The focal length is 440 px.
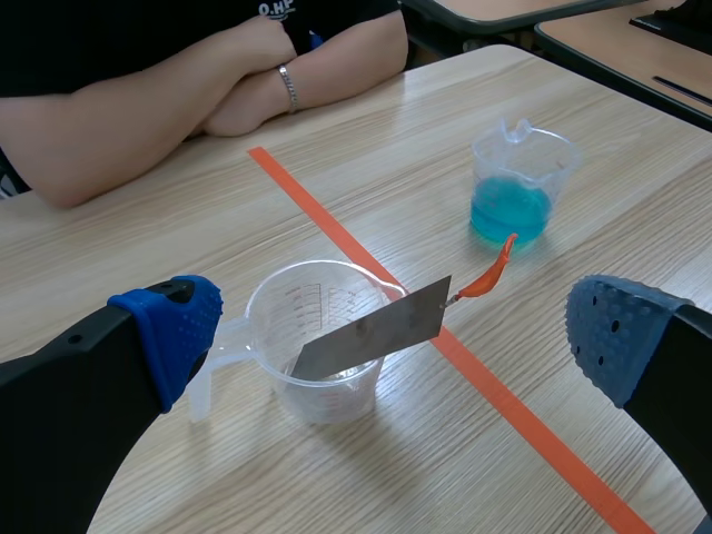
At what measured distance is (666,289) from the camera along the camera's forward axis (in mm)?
409

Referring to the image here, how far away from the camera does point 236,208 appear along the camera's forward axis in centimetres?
46.5

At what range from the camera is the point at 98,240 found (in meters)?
0.428

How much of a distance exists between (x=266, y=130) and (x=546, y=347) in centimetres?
42.3

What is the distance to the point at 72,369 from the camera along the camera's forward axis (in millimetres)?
68

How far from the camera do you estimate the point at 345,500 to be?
28.1 cm

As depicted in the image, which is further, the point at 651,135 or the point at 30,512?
the point at 651,135

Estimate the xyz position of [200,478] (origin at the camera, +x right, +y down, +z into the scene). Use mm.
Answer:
(-105, 134, 287)

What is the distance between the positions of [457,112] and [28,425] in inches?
24.86

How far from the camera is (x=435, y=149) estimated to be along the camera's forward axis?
54.8cm

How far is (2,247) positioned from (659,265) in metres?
0.641

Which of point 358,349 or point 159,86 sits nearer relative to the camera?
point 358,349

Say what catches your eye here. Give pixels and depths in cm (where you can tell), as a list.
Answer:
- clear beaker (324, 395)
- grey metal strip (378, 337): 23.5 cm

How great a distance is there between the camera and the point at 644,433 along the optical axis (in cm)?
31.3

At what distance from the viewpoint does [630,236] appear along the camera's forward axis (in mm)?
454

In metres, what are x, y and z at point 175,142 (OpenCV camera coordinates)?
(-0.214, -0.155, 0.504)

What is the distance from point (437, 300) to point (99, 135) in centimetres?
39.0

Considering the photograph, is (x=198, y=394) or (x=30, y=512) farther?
(x=198, y=394)
